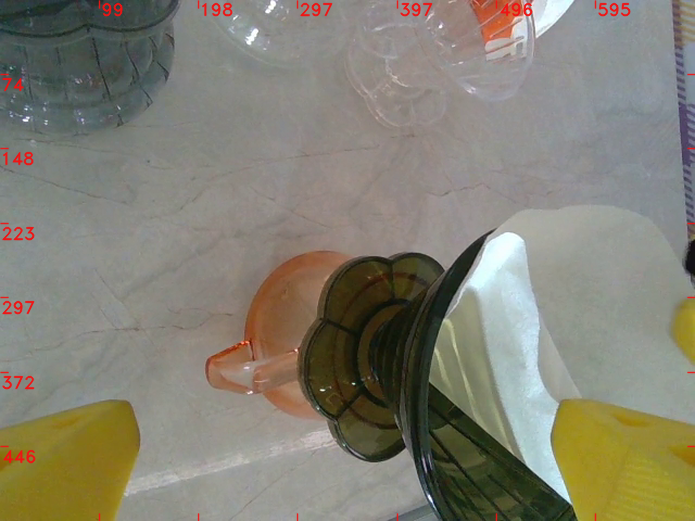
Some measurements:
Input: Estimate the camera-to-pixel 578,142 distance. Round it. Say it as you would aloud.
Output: forty-five centimetres
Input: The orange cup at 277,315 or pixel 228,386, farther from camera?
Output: the orange cup at 277,315
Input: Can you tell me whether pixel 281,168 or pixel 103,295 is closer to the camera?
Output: pixel 103,295
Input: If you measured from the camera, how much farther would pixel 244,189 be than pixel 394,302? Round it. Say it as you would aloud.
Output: six centimetres
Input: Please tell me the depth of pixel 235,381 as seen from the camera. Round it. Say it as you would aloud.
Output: eighteen centimetres
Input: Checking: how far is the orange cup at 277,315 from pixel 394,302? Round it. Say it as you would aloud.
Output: eight centimetres
